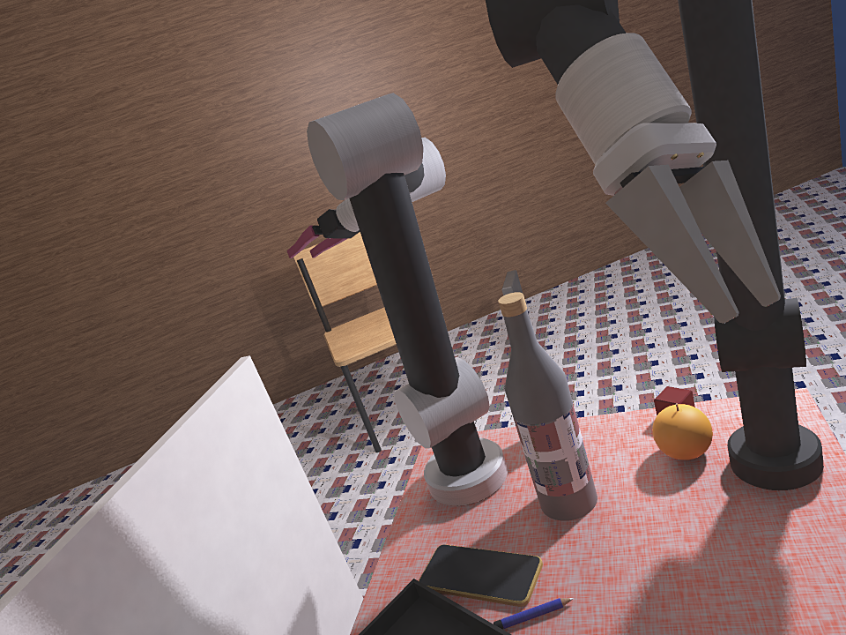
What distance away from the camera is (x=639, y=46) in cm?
43.4

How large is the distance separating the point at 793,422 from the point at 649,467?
0.189m

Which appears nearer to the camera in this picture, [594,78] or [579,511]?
[594,78]

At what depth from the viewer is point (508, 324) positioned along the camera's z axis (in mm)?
729

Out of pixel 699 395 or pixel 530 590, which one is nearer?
pixel 530 590

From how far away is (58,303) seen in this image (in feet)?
9.941

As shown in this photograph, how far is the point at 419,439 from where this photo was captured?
88.7cm

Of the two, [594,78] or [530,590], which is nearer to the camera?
[594,78]

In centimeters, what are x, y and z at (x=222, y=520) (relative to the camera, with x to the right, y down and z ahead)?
(-30.9, 31.3, 96.3)

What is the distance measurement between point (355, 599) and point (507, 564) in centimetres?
65.1

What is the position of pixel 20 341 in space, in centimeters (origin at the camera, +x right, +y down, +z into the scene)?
(-195.3, 11.8, 303.2)

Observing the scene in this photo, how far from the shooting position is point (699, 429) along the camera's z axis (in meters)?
0.797

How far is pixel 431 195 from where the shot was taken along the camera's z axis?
3.376m

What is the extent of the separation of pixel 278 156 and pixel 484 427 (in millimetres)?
1673

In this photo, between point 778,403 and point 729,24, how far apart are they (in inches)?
16.18

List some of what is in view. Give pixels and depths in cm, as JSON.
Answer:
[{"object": "bottle", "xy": [545, 420], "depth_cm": 74.2}, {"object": "phone", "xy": [483, 574], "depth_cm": 75.0}]

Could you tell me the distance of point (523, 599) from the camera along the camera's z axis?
0.699 m

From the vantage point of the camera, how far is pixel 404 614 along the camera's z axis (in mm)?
740
